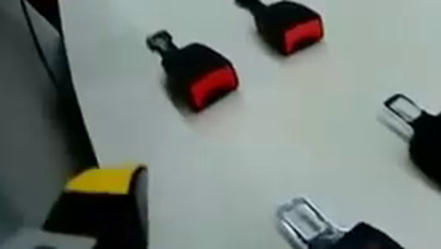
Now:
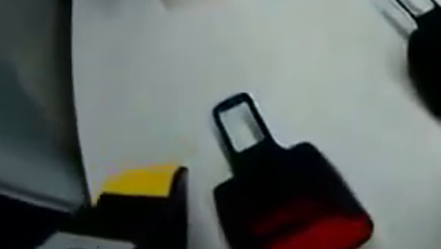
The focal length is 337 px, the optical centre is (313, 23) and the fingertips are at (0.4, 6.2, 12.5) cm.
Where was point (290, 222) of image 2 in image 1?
out of view
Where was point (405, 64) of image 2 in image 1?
[407, 157]
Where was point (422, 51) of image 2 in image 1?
[420, 147]
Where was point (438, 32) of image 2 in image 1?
[432, 133]
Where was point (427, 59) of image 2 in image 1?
[425, 151]
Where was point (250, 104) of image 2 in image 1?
[307, 204]
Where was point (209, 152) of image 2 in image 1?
[281, 246]
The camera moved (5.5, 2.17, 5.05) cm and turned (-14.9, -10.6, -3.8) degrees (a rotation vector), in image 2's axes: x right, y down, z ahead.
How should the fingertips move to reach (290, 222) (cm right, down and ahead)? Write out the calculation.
Match in image 1: out of view, so can't triangulate
Depth by eye: about 10.1 cm
Right of the camera: about -0.8 cm
Down from the camera: about 6.8 cm
Offset = (right, down, depth) - fingertips = (-0.8, 6.8, 10.1) - (0.4, 6.2, 12.5) = (-1.2, 0.6, -2.4) cm
Would closing now pinch that exact spot? yes
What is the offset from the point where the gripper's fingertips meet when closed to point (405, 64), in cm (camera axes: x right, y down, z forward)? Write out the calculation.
Match in image 1: (407, 157)
Lens distortion: too large to triangulate
Depth by eye: about 17.3 cm
Right of the camera: about 4.9 cm
Down from the camera: about 2.2 cm
Offset = (right, down, depth) - fingertips = (4.9, 2.2, 17.3) - (0.4, 6.2, 12.5) = (4.5, -4.0, 4.8) cm
Would closing now pinch that exact spot? no
